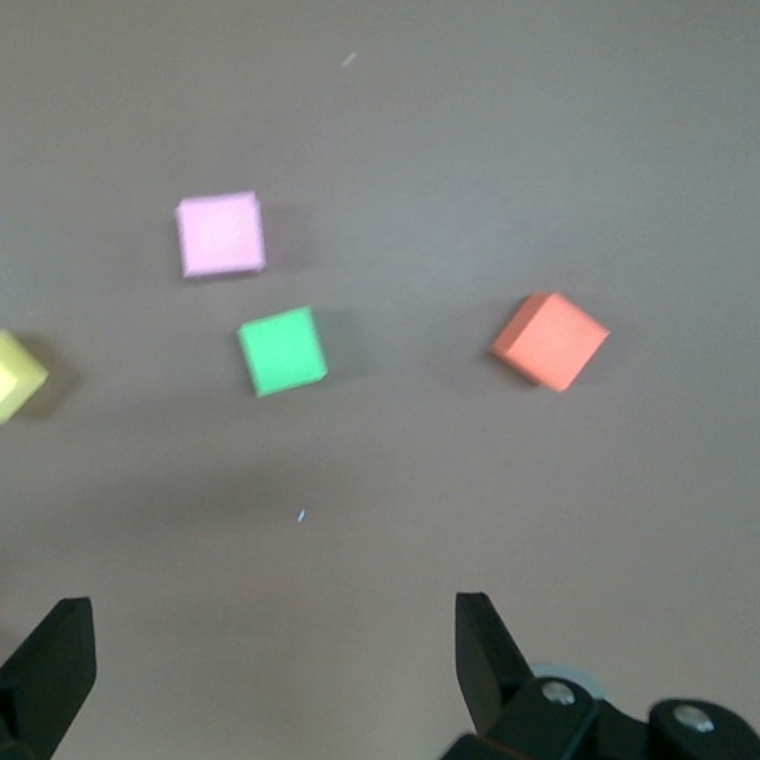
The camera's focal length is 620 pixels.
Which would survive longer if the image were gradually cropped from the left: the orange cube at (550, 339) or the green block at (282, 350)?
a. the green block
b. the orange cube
b.
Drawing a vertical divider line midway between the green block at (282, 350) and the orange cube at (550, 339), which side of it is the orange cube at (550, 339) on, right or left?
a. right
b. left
a.
